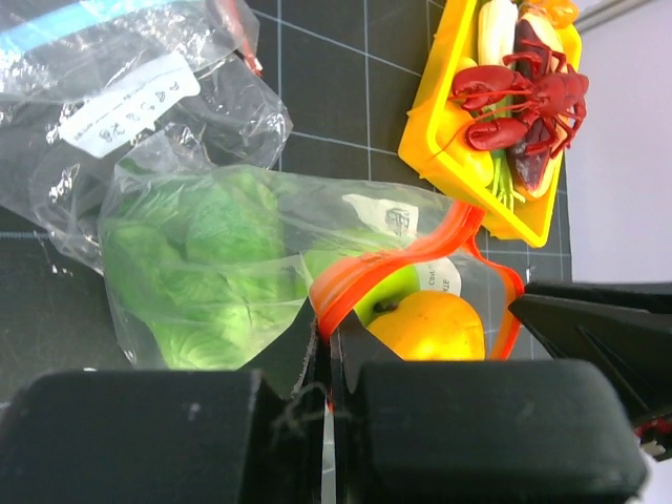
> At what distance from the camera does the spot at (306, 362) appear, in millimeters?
Depth: 86 mm.
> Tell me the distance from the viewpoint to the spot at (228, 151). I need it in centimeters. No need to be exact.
The camera is 33 cm from the spot at (228, 151).
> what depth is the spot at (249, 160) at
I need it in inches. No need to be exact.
Roughly 13 in.
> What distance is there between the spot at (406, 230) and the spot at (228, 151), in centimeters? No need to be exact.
Roughly 18 cm.
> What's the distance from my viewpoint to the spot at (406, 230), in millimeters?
The camera is 223 mm from the spot at (406, 230).
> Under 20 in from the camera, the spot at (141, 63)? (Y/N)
Y.
